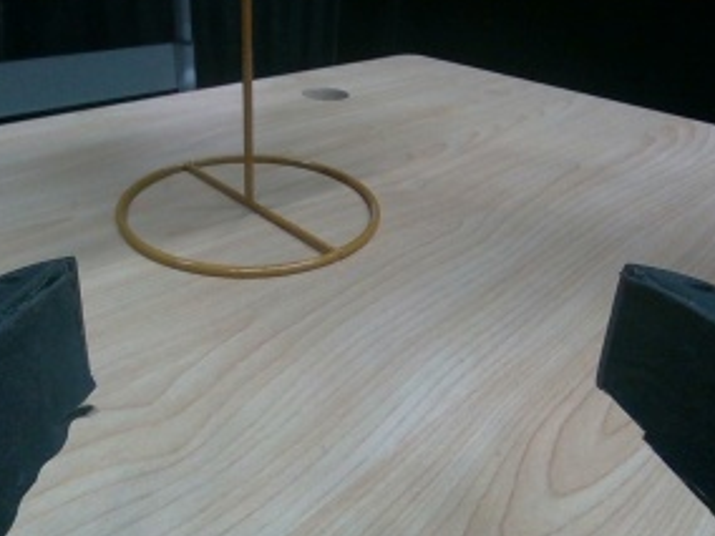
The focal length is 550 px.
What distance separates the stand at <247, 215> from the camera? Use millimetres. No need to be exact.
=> roughly 329 millimetres
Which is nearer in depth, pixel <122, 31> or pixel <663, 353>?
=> pixel <663, 353>
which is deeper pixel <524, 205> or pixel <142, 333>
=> pixel <524, 205>
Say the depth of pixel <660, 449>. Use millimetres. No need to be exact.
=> roughly 86 millimetres
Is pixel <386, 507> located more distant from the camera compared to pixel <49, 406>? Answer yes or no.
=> yes
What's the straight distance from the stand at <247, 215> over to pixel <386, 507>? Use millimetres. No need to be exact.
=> roughly 203 millimetres
